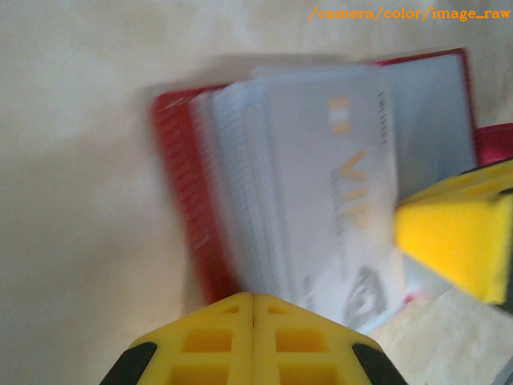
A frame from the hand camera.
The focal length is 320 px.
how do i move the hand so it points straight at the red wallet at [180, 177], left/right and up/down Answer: left by 2.0 centimeters; up by 3.8 centimeters
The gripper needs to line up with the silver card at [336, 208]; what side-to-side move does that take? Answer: right by 2.7 centimeters
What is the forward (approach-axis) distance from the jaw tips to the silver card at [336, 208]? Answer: 2.1 centimeters
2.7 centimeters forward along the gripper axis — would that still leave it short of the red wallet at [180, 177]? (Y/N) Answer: N
